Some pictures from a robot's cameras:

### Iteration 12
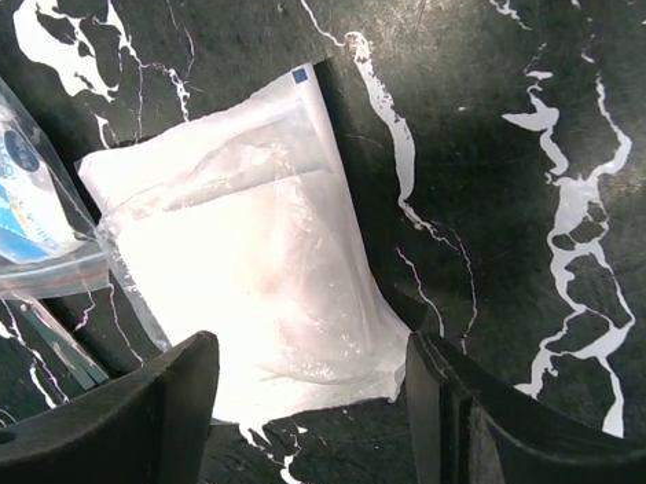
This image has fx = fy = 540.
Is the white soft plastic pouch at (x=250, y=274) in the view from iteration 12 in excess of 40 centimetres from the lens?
nope

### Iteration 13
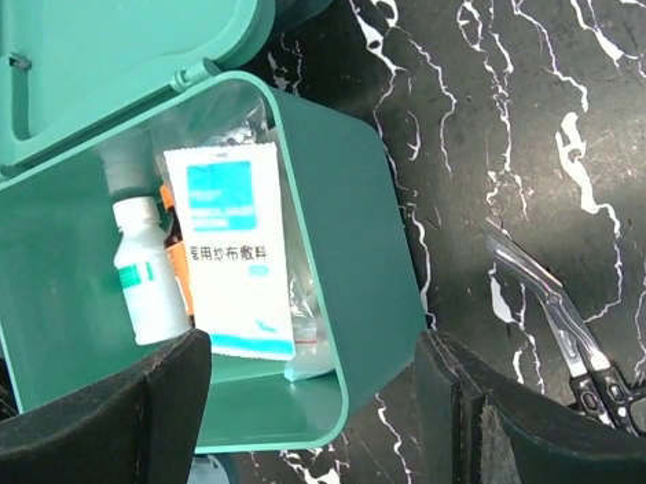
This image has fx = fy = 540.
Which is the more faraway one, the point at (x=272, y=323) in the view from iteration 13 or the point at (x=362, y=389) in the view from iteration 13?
the point at (x=272, y=323) in the view from iteration 13

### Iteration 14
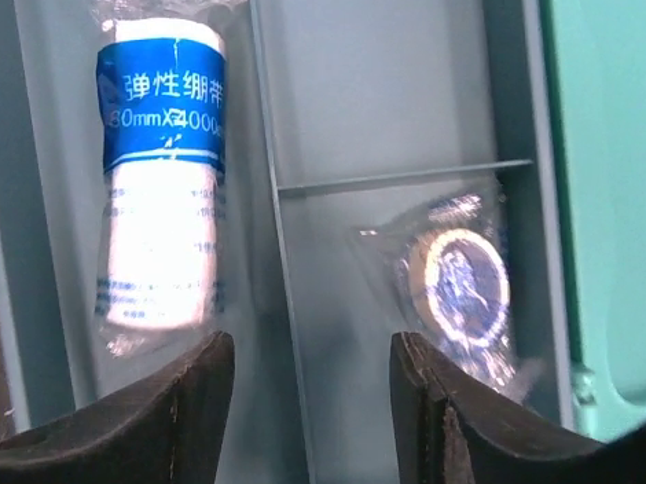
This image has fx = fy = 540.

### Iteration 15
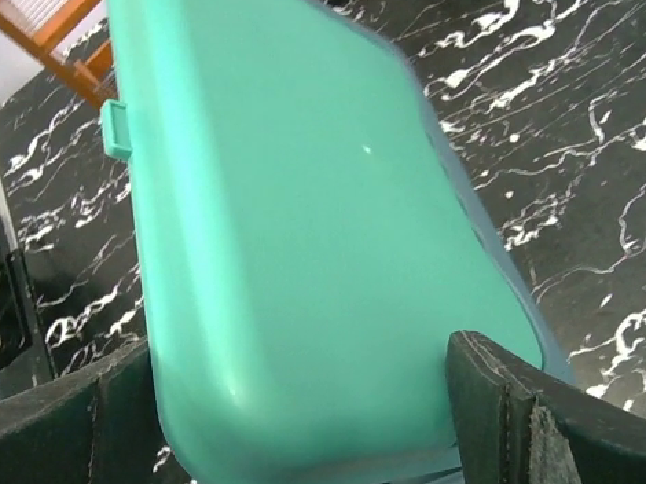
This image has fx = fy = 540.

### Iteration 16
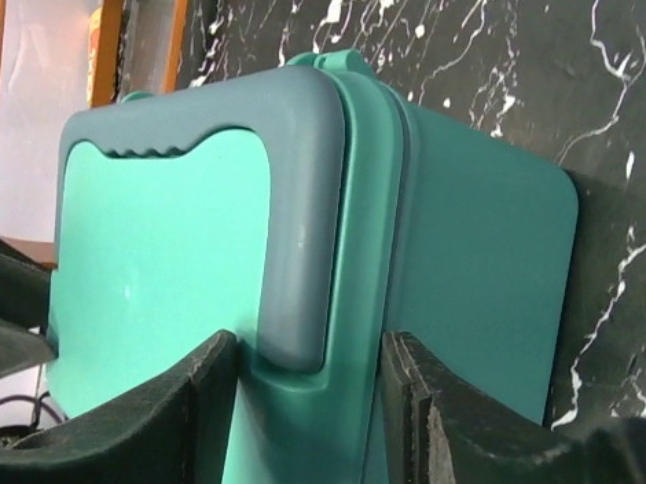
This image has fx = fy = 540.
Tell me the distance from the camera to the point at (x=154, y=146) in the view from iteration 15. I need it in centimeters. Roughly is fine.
about 14 centimetres
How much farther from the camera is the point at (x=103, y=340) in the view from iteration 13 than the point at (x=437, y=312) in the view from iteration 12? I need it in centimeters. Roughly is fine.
19 centimetres

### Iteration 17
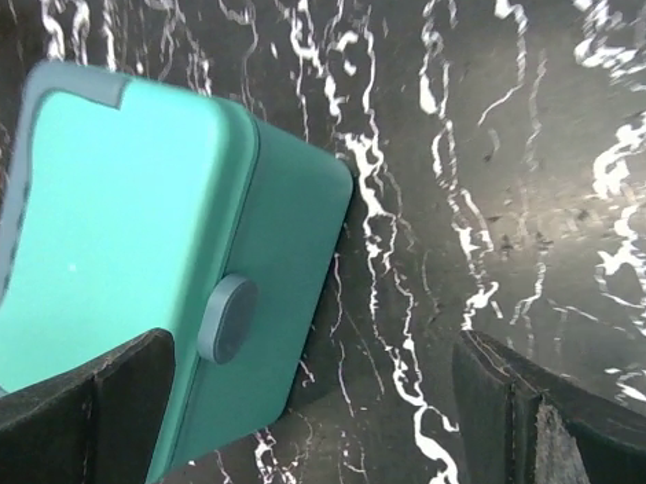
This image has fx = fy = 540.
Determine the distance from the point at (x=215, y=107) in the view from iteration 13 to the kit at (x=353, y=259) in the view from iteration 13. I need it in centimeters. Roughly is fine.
about 9 centimetres
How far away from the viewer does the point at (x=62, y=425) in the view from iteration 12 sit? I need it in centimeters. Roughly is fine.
about 8 centimetres
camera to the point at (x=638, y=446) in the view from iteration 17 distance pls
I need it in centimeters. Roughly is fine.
about 6 centimetres
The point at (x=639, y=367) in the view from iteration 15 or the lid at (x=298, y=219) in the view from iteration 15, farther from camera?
the point at (x=639, y=367) in the view from iteration 15
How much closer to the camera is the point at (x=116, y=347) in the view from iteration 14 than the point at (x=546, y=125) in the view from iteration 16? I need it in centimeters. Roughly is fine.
9 centimetres
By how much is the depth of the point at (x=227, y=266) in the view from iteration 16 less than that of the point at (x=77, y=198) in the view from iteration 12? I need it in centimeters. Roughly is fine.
3 centimetres
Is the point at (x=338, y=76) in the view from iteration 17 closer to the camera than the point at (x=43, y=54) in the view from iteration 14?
nope
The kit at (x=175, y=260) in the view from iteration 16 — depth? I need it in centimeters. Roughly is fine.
about 18 centimetres
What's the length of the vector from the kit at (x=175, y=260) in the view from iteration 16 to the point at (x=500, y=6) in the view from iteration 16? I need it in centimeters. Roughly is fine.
about 20 centimetres
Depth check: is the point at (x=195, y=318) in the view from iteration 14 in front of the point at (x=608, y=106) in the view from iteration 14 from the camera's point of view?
yep
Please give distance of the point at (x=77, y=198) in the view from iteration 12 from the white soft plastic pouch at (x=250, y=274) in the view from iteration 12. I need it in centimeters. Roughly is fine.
about 7 centimetres
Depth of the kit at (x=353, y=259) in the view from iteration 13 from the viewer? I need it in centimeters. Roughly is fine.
about 24 centimetres
